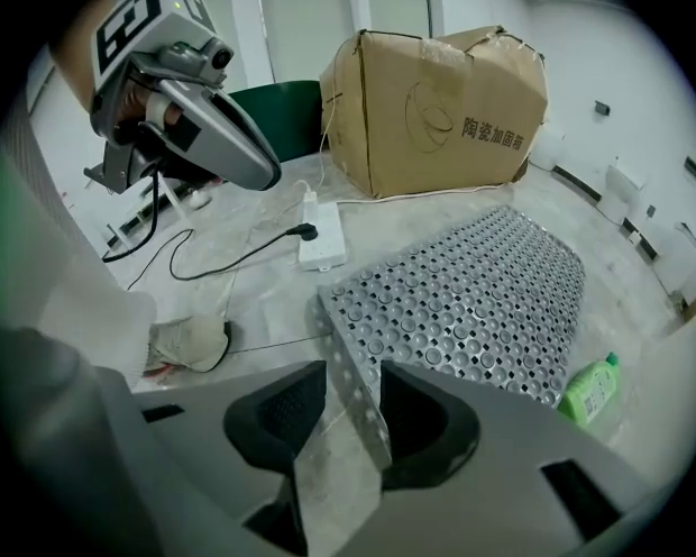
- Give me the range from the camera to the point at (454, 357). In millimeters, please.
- Depth: 188mm.
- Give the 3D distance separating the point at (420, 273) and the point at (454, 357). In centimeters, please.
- Roughly 14.8cm.
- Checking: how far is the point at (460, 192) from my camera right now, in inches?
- Somewhere near 19.3in.
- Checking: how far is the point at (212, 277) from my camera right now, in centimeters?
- Somewhere near 35.6cm.
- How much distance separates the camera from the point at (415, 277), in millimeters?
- 278mm from the camera.
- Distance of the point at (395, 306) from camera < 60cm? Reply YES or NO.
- YES
